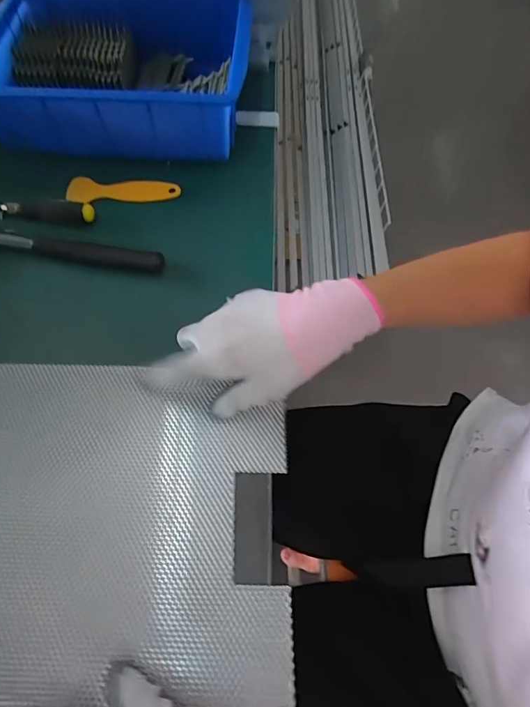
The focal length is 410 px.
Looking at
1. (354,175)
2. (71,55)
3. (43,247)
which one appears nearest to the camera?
(43,247)

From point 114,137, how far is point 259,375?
0.325 meters

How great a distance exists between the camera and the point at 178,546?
0.315 metres

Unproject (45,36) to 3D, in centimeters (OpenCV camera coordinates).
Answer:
(-27.1, -39.1, 46.6)

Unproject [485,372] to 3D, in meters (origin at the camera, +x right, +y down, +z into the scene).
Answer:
(0.240, 0.019, 0.475)

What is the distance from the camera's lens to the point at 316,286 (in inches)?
12.42

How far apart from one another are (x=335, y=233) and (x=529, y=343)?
0.353 m

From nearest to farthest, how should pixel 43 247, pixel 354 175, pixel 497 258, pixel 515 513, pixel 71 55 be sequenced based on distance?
pixel 515 513
pixel 497 258
pixel 43 247
pixel 71 55
pixel 354 175

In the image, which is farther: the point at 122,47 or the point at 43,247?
the point at 122,47

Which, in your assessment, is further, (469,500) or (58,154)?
(58,154)

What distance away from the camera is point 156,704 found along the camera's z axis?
0.811 feet

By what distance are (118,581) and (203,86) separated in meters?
0.516

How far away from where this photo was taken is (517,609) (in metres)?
0.281

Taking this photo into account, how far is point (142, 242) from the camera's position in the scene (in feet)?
1.335

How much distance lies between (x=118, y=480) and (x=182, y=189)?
312 mm

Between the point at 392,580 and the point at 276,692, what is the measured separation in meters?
0.186

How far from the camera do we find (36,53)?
453mm

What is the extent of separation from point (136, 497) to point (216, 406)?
9.5cm

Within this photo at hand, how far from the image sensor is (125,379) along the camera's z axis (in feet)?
1.158

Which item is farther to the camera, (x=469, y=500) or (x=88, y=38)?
(x=88, y=38)

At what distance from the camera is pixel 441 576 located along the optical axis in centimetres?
39.0

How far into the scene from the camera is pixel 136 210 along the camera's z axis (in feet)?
1.415

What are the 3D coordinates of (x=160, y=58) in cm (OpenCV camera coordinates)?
(-13.7, -38.6, 50.6)
